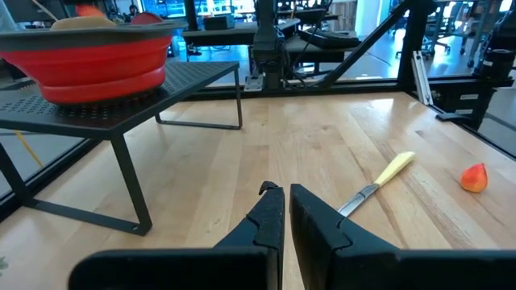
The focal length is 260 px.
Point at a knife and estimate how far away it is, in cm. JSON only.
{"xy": [405, 157], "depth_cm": 39.6}
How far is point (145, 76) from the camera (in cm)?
30.0
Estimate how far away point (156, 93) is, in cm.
33.1
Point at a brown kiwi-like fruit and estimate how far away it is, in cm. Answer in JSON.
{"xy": [83, 21], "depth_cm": 27.8}
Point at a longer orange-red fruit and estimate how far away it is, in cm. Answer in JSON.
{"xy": [473, 177], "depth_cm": 33.0}
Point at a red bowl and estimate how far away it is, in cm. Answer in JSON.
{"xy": [101, 72], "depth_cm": 26.1}
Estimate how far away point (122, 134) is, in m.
0.25
